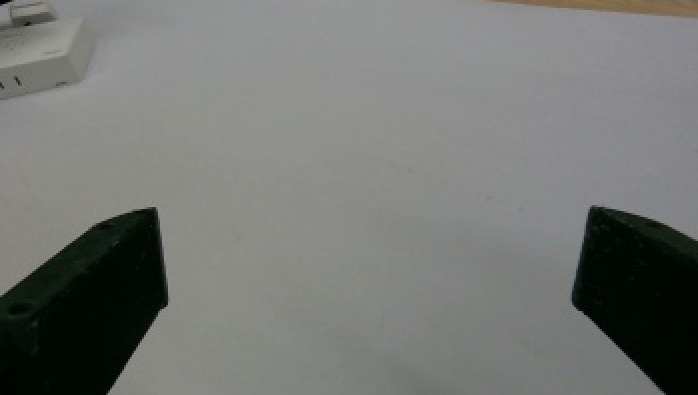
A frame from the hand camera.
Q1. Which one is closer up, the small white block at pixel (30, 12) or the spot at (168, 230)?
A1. spot at (168, 230)

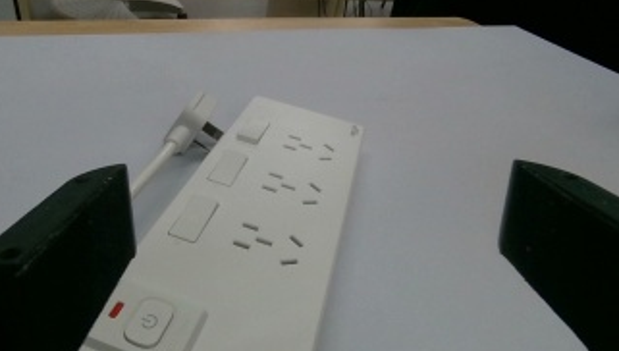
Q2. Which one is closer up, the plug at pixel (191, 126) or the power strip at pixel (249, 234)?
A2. power strip

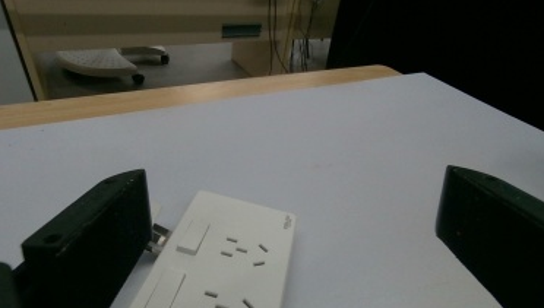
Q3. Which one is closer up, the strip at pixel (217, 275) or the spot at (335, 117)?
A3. strip at pixel (217, 275)

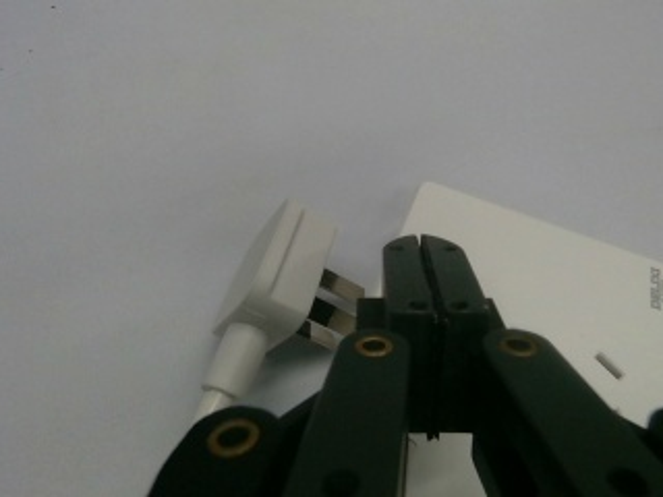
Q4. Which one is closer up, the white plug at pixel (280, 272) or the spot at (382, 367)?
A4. spot at (382, 367)

